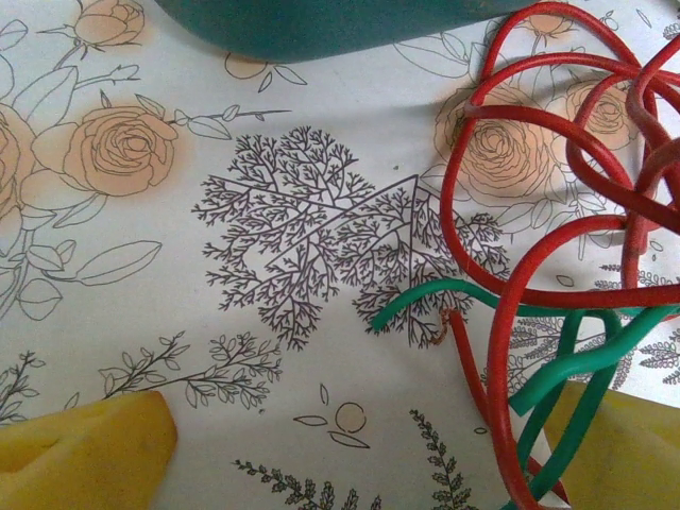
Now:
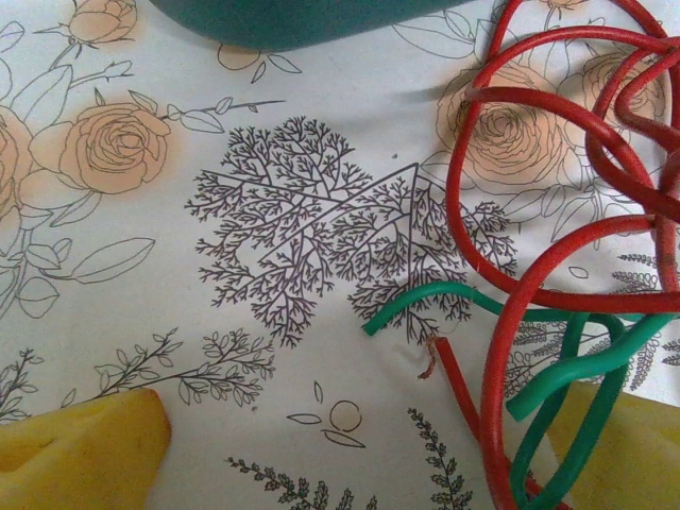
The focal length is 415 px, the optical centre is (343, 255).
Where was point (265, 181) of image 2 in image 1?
[271, 187]
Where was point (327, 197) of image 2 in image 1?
[332, 205]
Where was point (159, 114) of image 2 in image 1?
[166, 118]
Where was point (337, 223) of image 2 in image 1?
[341, 230]
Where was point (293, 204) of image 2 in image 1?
[299, 211]
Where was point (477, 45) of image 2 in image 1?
[471, 66]
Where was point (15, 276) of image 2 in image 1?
[16, 277]
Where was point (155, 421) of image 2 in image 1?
[162, 424]
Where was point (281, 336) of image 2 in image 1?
[287, 339]
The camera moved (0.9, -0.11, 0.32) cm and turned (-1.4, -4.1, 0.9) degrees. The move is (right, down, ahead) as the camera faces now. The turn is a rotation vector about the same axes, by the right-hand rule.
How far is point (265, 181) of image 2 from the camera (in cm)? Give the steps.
In image 1: (271, 187)
Lens distortion: small
With the camera's turn undone = (271, 187) rotated by (1.4, 4.1, -0.9) degrees = (300, 178)
Disparity in x = 300 - 265 = 35 px
Pixels from centre = 300 - 343 = -43 px
Depth = (focal length * move right - pixels from centre * move ahead) / disparity = (415 * 0.9 - (-43) * 0.32) / 35 = (373.5 - (-13.76)) / 35 = 387.26 / 35 = 11.1 cm
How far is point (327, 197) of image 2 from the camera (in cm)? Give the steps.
In image 1: (332, 205)
Lens distortion: small
With the camera's turn undone = (332, 205) rotated by (1.4, 4.1, -0.9) degrees = (361, 195)
Disparity in x = 361 - 327 = 34 px
Pixels from centre = 361 - 343 = 18 px
Depth = (focal length * move right - pixels from centre * move ahead) / disparity = (415 * 0.9 - 18 * 0.32) / 34 = (373.5 - 5.76) / 34 = 367.74 / 34 = 10.8 cm
